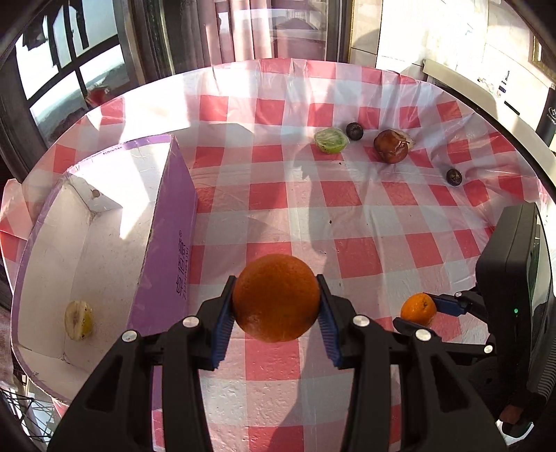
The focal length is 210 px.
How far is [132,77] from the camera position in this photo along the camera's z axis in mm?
284

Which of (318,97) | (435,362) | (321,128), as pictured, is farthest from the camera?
(321,128)

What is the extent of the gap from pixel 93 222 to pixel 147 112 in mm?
237

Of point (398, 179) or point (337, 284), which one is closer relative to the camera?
point (337, 284)

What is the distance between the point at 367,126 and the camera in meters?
0.410

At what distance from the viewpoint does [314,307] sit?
0.300 feet

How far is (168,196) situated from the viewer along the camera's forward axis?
0.188 meters

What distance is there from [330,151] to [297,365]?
0.338m

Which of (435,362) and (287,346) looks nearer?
(435,362)

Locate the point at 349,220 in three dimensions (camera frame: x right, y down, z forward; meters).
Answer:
(0.102, -0.013, 0.292)

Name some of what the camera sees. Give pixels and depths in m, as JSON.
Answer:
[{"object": "purple box", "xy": [170, 243], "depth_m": 0.184}, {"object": "brown wrinkled fruit", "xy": [391, 151], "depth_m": 0.331}]

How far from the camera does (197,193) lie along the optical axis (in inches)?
12.45

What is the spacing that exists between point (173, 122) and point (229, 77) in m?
0.141

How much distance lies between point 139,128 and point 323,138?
36.7 centimetres

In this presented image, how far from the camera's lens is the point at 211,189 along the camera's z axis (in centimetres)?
33.4

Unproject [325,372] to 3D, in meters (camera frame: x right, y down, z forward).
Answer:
(0.050, 0.148, 0.182)

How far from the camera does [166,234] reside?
0.575 feet

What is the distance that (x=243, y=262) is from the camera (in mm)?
258
